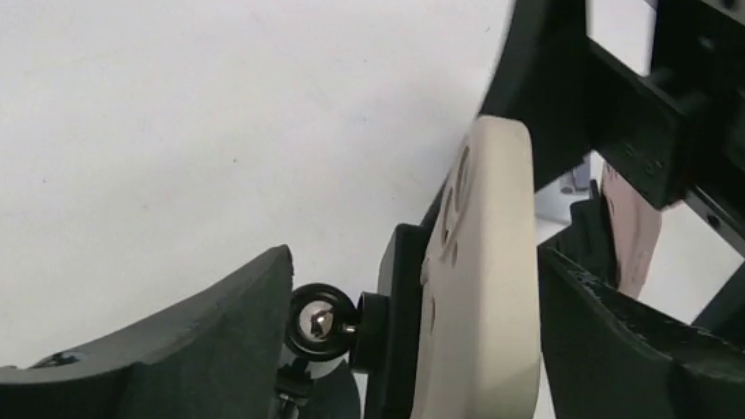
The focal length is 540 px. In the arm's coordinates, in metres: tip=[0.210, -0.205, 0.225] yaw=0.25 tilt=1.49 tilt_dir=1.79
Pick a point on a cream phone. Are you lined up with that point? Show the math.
Cream phone: pixel (485, 298)
Going straight down, the gripper lands at: (376, 310)
Offset right in the image ~ 0.002 m
Offset up in the image ~ -0.029 m, after correcting for the viewing angle (in raw pixels, the point is above the landing spot)
Image right, in the arm's axes = (cos(yaw), sin(yaw)) = (cos(0.25), sin(0.25)) = (0.969, 0.247)
Image up, in the arm's axes = (-sin(yaw), cos(yaw)) = (-0.247, 0.969)
Move = offset right * image right + offset up * image up = 0.002 * (0.969, 0.247) + (-0.029) * (-0.247, 0.969) = (0.009, -0.028) m
Goal = tip + move = (0.210, -0.205) + (0.009, -0.028) = (0.219, -0.233) m
Length of the move = sqrt(0.009**2 + (-0.028)**2) = 0.029 m
Lined up (within 0.02 m)? 0.029 >= 0.02, so no
